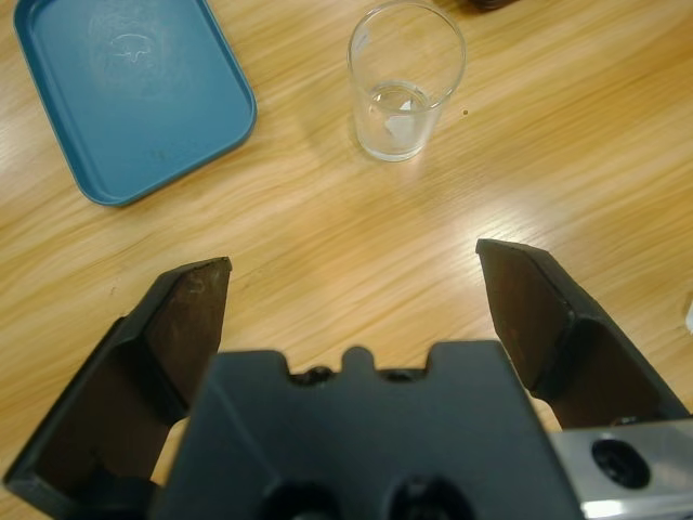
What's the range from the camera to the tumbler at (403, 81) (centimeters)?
27.2

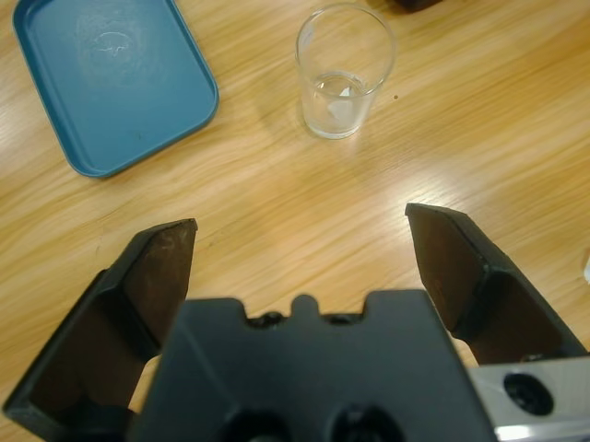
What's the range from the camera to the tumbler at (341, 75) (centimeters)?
27.5

